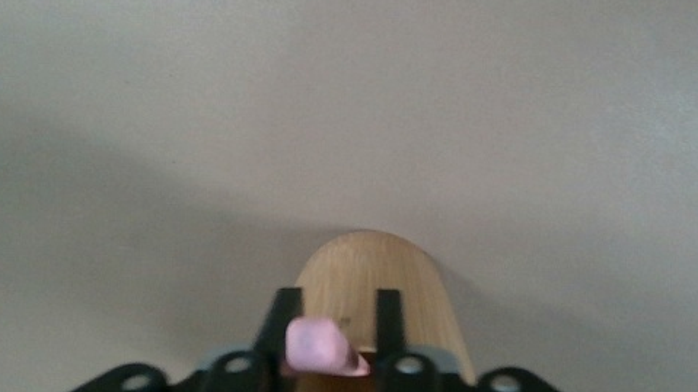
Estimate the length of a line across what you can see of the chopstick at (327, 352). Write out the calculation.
Physical size ≈ 1.2 cm
Endpoints: (326, 374), (329, 320)
Size in the image = √((329 - 326)² + (374 - 320)²) = 54 px
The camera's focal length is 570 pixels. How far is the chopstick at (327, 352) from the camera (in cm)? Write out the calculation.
Depth = focal length · physical size / size in the image = 570 · 1.2 / 54 = 12.7 cm
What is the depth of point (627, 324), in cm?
29.5
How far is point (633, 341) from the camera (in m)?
0.296
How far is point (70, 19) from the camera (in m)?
0.283
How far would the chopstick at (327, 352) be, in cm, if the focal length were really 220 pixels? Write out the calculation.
Depth = focal length · physical size / size in the image = 220 · 1.2 / 54 = 4.9 cm
